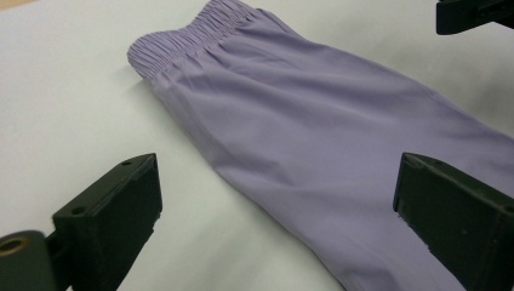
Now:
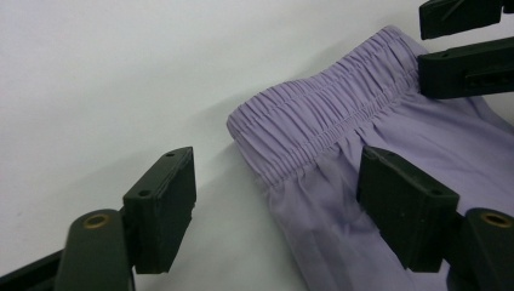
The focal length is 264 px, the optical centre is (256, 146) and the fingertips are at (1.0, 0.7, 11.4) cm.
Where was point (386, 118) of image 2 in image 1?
[226, 38]
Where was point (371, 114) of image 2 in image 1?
[217, 38]
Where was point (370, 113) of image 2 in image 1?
[216, 38]
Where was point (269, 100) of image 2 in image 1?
[146, 40]
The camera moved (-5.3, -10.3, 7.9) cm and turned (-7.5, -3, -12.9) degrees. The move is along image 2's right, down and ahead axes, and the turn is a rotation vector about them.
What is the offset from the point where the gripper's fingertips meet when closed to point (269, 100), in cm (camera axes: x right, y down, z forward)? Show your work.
Match in image 1: (146, 40)
Lens distortion: small
Corrected for the turn = (146, 40) rotated by (7.5, 3, 12.9) degrees = (186, -22)
Disparity in y = -22 - 100 = -122 px
Pixels from centre = -22 - 146 = -168 px
Depth = (focal length * move down - pixels from centre * move ahead) / disparity = (264 * (-10.3) - (-168) * 7.9) / (-122) = (-2719.2 - (-1327.2)) / (-122) = -1392 / (-122) = 11.4 cm
Right of the camera = (x - centre x) * depth / focal length = (269 - 256) * 11.4 / 264 = 0.6 cm
Down from the camera = (y - centre y) * depth / focal length = (100 - 146) * 11.4 / 264 = -2.0 cm
From the fingertips = (right, down, depth) - fingertips = (0.6, -2.0, 11.4) - (1.0, 0.7, 11.4) = (-0.4, -2.7, 0.0) cm
Between the fingers? no
